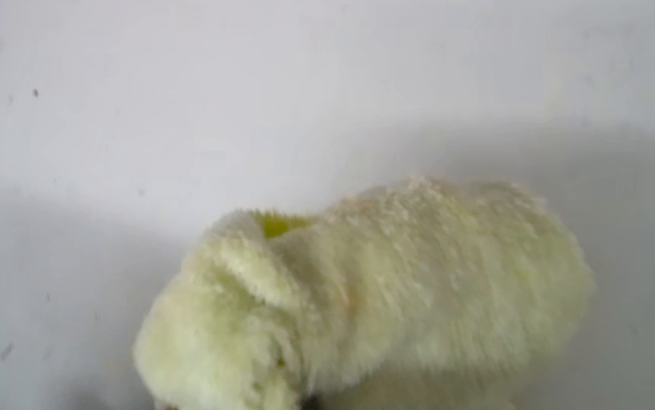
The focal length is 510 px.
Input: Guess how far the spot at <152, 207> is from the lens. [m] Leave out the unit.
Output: 0.298
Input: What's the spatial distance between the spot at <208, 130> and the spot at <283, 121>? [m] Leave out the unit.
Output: 0.050
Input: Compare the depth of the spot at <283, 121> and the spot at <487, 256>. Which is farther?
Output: spot at <283, 121>
